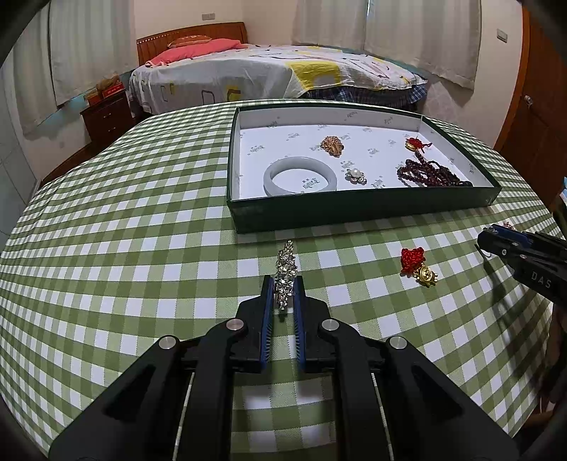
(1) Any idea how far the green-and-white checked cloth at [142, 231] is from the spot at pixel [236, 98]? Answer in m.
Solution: Roughly 0.61 meters.
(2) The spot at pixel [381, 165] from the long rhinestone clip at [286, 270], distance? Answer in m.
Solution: Roughly 0.19 meters.
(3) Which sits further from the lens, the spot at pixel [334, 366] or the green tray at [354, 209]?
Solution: The green tray at [354, 209].
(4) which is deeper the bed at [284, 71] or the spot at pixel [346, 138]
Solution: The bed at [284, 71].
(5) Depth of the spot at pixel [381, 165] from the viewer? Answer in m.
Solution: Roughly 0.24 meters.
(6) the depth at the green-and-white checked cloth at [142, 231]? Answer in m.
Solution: Roughly 0.17 meters.
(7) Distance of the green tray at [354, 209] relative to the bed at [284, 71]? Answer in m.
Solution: Roughly 0.48 meters.
